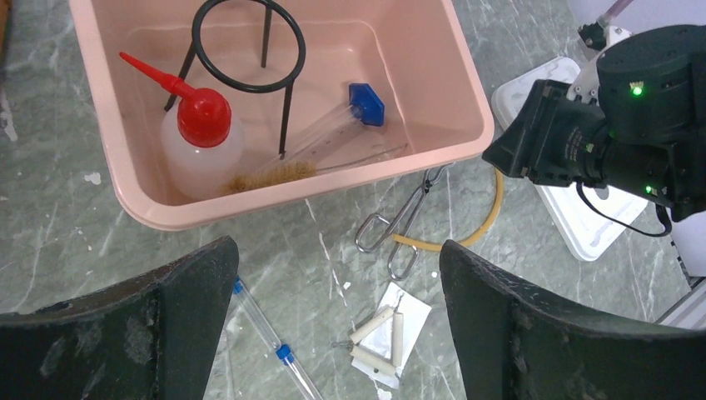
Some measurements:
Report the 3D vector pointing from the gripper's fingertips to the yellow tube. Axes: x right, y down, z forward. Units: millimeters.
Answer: (95, 35, 276)
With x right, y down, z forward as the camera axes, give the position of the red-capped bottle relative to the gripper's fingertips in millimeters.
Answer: (-92, -60, 85)
